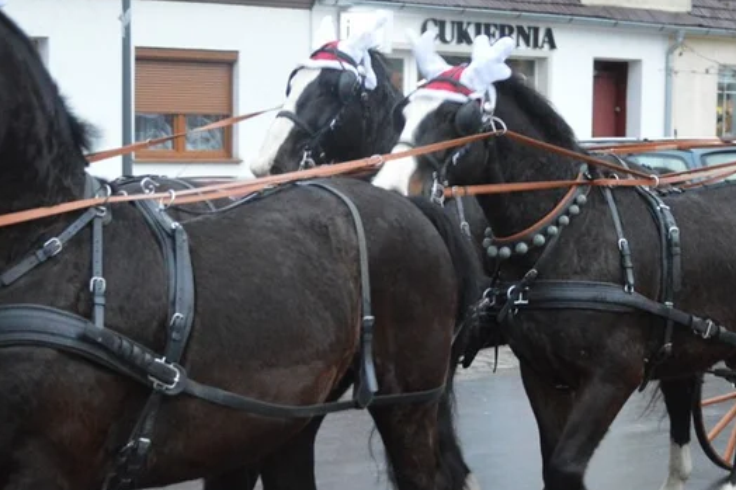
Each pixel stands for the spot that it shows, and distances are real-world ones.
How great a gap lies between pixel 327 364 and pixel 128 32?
9.85 m

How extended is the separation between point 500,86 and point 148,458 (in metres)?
2.55

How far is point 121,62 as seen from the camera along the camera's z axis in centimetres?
1619

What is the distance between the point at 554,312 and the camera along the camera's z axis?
6.30m

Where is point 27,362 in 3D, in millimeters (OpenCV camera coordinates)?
(-898, 312, 4154)

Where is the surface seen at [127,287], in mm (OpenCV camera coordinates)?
(-675, 119, 4413)

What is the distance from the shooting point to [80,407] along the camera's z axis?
4.24 meters

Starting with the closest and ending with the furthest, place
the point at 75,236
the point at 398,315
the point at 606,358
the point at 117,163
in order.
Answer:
the point at 75,236, the point at 398,315, the point at 606,358, the point at 117,163

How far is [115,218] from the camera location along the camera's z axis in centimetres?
451

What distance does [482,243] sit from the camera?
6560mm

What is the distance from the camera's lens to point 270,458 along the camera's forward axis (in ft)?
17.6

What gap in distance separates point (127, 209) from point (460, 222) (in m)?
1.84

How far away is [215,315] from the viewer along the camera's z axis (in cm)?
460

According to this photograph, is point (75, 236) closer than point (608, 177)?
Yes

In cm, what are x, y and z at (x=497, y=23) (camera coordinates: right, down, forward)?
(175, -298, 2097)

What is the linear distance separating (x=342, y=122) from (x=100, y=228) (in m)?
2.90

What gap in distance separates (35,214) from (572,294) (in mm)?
2662

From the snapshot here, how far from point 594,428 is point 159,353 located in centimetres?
234

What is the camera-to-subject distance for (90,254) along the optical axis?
173 inches

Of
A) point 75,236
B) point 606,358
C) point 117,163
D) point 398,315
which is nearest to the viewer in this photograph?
point 75,236

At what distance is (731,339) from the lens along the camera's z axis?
681 centimetres

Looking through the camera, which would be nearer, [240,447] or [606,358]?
[240,447]
